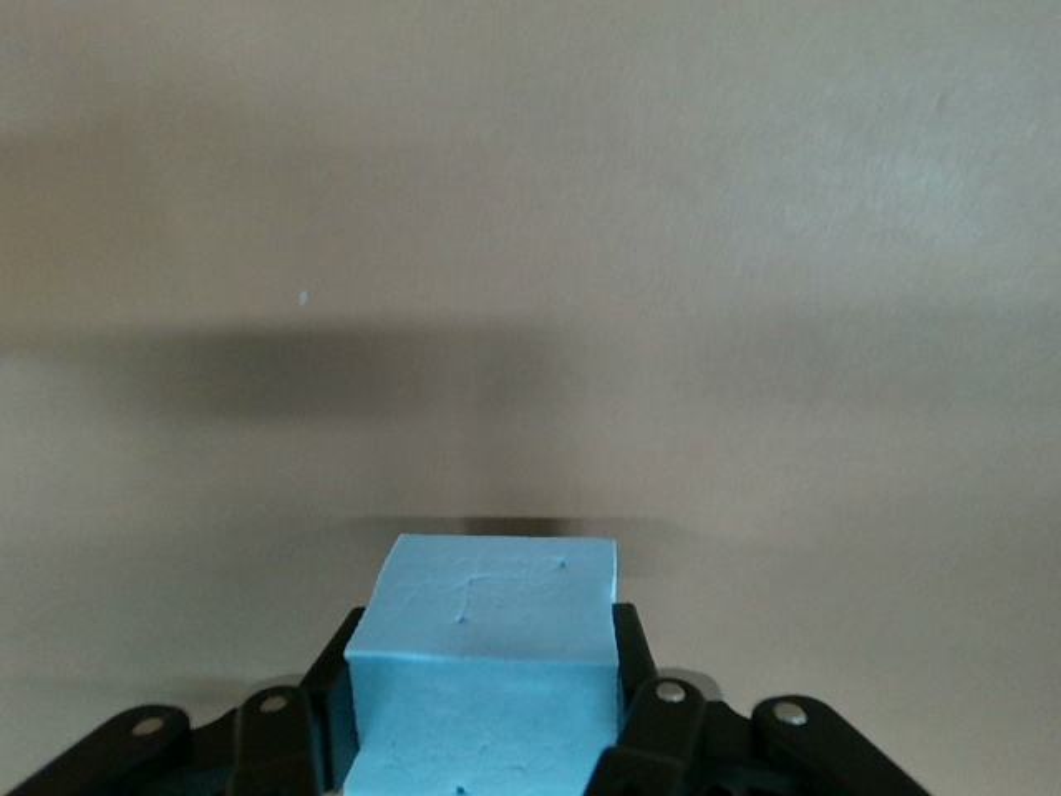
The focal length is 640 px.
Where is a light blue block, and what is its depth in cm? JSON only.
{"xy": [484, 659], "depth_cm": 12.5}
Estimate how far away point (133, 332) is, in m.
0.209
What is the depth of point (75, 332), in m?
0.210
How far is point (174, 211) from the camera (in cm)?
20.0
